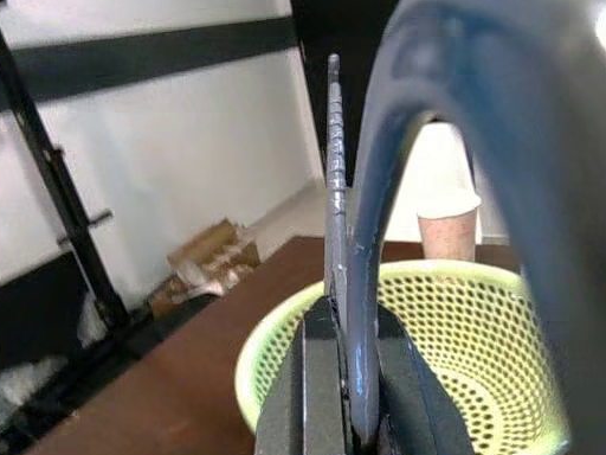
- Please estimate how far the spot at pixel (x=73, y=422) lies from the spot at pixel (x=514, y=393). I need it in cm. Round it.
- Estimated: 48 centimetres.
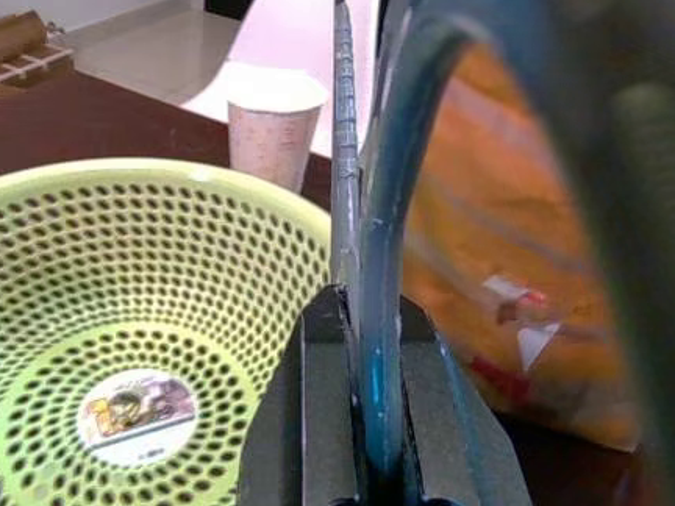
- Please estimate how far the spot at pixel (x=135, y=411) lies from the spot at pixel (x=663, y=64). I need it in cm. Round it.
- Estimated: 40 centimetres.
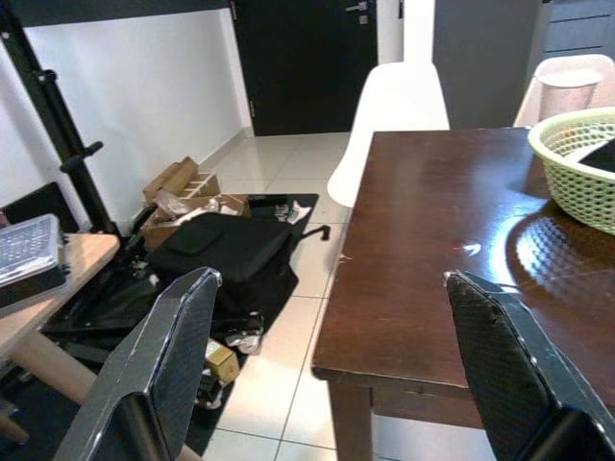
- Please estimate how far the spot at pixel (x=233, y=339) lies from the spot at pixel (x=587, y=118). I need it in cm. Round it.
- Estimated: 108 centimetres.
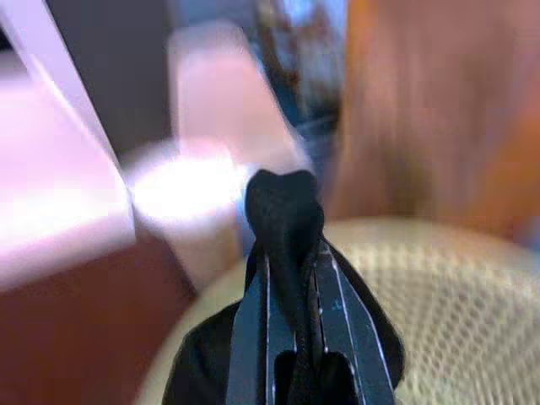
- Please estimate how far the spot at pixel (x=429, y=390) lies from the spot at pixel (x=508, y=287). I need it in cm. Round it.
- Estimated: 10 centimetres.
